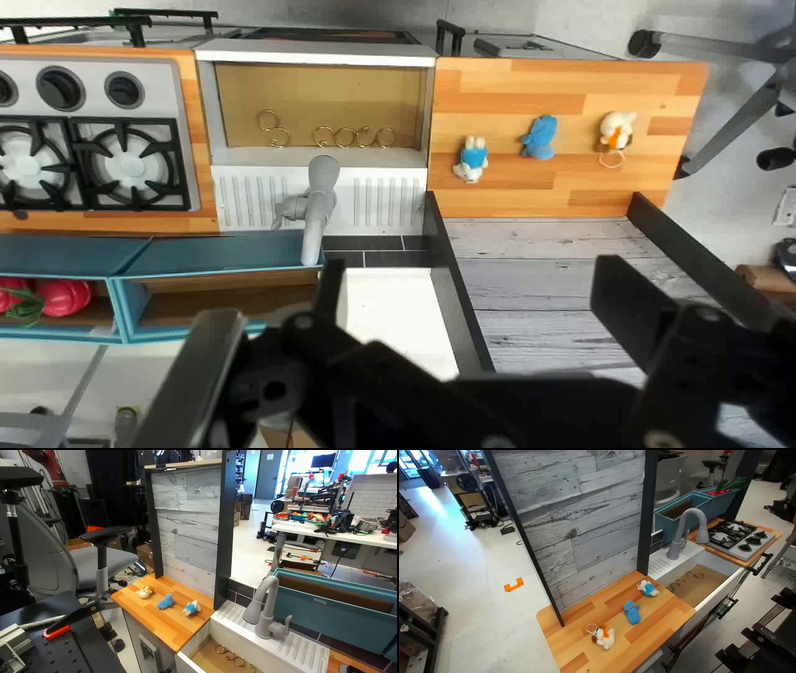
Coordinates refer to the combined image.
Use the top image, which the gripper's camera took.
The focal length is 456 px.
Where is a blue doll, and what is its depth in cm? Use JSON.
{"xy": [539, 138], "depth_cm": 67.4}
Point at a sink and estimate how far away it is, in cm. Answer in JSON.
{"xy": [324, 90], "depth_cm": 71.3}
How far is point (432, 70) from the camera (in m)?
0.654
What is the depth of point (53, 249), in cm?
63.8
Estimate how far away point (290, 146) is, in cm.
75.8
